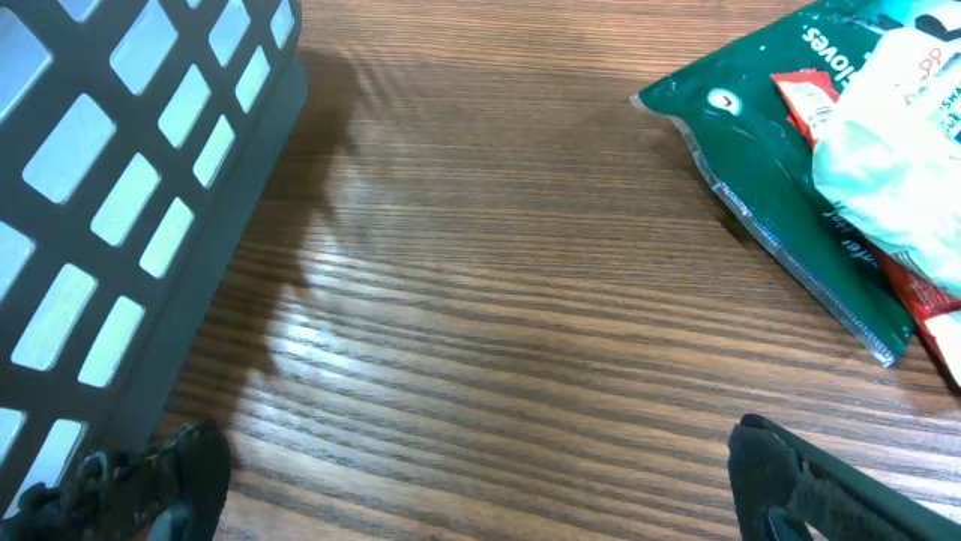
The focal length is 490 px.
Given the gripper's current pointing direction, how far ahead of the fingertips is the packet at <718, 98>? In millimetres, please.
154 mm
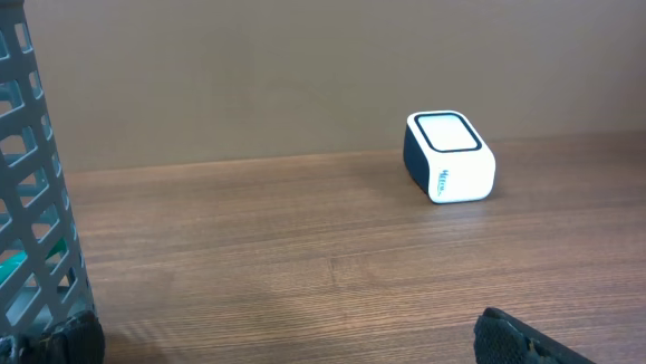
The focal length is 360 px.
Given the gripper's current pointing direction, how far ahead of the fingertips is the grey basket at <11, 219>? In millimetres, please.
95 mm
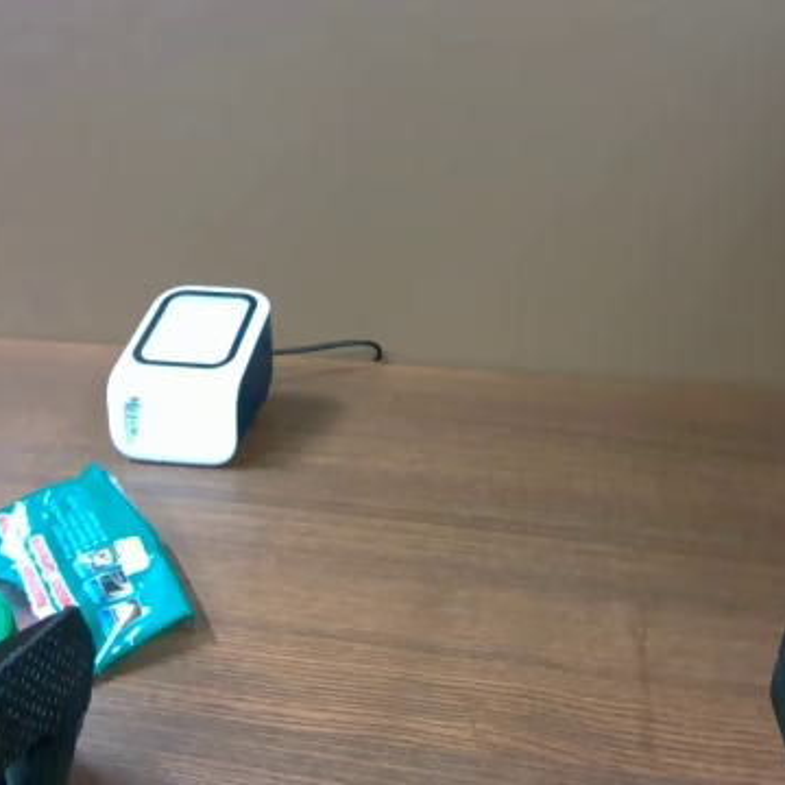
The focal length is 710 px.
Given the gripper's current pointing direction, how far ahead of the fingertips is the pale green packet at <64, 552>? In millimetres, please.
218 mm
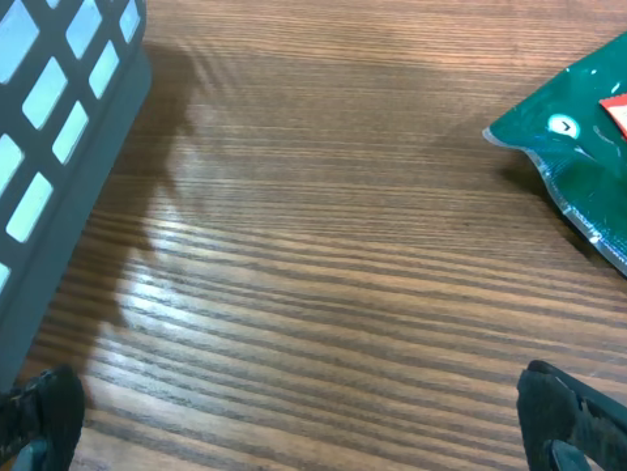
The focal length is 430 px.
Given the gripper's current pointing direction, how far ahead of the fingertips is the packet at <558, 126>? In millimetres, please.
138 mm
